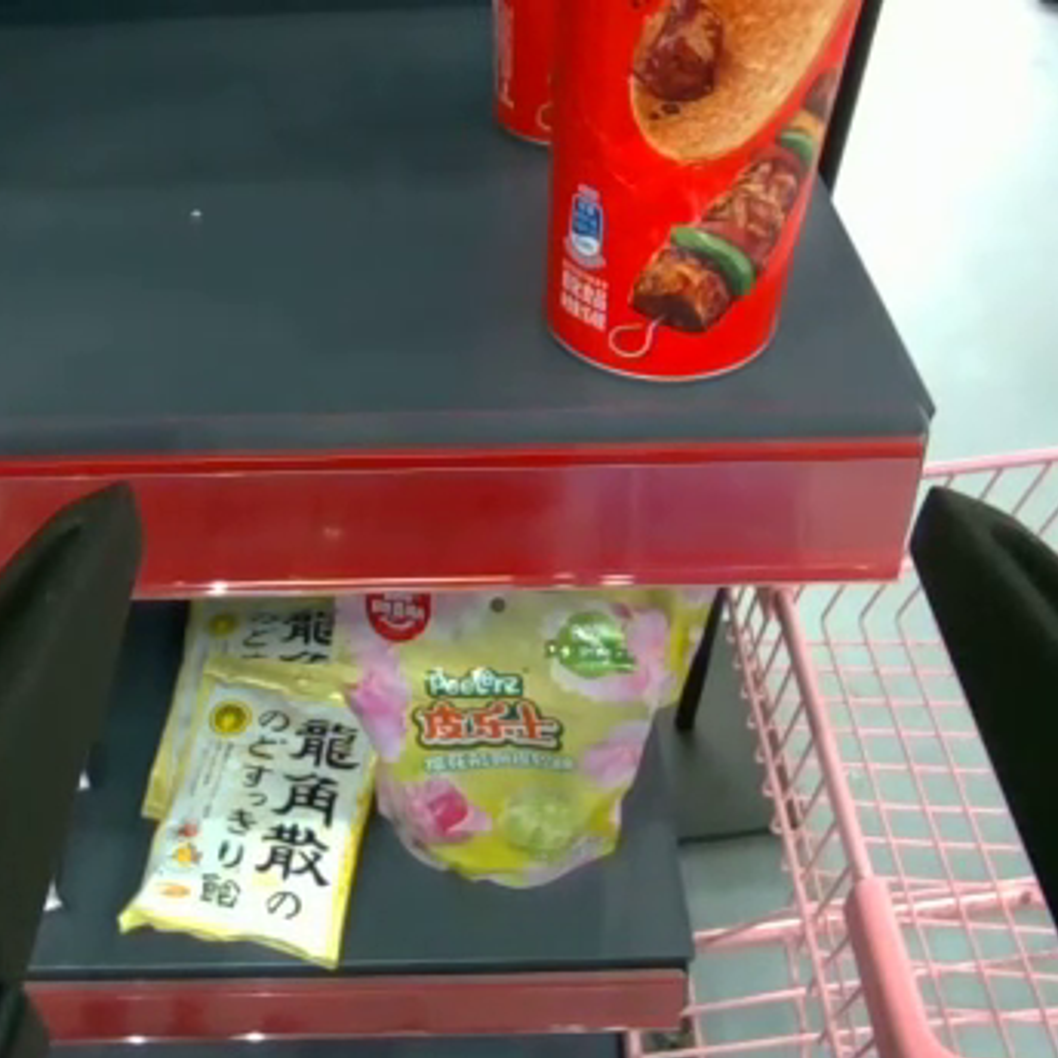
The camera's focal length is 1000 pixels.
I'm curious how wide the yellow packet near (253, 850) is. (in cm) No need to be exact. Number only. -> 12
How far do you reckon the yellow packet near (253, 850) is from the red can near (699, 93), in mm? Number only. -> 504
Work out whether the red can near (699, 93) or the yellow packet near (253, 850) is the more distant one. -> yellow packet
